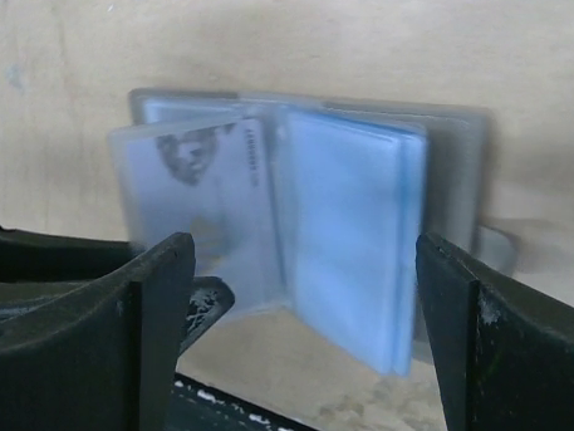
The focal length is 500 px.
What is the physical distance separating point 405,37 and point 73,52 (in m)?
0.18

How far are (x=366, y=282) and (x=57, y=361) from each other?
13.4cm

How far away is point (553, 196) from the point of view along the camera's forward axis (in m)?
0.16

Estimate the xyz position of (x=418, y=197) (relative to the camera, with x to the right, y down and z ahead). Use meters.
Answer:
(0.045, -0.006, 0.166)

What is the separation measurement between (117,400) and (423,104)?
13.3cm

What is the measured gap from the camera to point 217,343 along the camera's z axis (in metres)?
0.28

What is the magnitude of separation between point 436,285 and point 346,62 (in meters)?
0.09

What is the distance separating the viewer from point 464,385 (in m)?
0.11

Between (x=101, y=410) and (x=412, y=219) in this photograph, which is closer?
(x=101, y=410)

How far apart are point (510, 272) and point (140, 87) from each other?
7.27 inches

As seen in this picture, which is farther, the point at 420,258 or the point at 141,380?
the point at 420,258

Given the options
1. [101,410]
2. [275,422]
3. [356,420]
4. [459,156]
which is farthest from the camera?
[275,422]

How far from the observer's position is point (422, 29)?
161 millimetres

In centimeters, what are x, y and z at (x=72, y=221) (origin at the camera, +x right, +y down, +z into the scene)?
(-13.4, 0.4, 31.4)

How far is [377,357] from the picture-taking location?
0.20 m

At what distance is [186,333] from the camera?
0.18 metres

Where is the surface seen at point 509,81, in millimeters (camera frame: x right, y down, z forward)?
(72, -43, 153)

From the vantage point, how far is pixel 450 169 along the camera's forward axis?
6.85 inches

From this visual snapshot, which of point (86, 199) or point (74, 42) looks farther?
point (86, 199)

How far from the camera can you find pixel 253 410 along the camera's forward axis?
290 millimetres

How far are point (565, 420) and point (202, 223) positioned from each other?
171mm

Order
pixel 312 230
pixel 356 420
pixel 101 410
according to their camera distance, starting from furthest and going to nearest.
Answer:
pixel 356 420 → pixel 312 230 → pixel 101 410

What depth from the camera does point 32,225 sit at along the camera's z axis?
34.2 centimetres
